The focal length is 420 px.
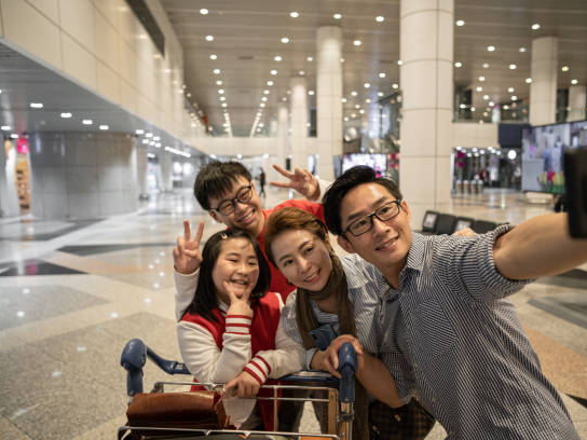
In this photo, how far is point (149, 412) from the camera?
4.55 ft

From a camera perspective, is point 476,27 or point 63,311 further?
point 476,27

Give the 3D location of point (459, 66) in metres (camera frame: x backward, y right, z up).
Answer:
(-25.71, 10.30, 9.55)

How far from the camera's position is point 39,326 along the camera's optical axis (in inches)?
208

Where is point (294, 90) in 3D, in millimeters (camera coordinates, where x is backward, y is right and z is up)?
(-28933, 50, 8985)

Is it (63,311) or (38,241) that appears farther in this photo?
(38,241)

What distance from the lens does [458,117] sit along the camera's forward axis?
29704 mm

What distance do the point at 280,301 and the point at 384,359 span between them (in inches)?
25.9

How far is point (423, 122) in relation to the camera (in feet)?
31.2

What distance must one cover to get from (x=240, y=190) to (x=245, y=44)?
2123 cm

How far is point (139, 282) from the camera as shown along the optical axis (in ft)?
24.1

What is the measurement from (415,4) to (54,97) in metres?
8.60

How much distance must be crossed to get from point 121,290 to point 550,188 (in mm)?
9323

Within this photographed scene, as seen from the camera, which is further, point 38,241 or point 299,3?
point 299,3

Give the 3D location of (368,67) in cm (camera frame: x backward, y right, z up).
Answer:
(-2645, 477, 970)

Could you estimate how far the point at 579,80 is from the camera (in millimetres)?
29513

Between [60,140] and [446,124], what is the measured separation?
49.9ft

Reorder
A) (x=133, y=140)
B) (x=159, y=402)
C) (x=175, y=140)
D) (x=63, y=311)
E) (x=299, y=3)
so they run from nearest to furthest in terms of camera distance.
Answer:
1. (x=159, y=402)
2. (x=63, y=311)
3. (x=299, y=3)
4. (x=133, y=140)
5. (x=175, y=140)

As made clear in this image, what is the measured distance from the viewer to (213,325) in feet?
6.41

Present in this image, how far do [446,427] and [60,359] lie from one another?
160 inches

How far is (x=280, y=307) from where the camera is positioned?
7.13ft

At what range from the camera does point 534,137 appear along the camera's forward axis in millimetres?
9938

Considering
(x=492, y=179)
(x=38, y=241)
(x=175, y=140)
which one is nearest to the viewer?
(x=38, y=241)
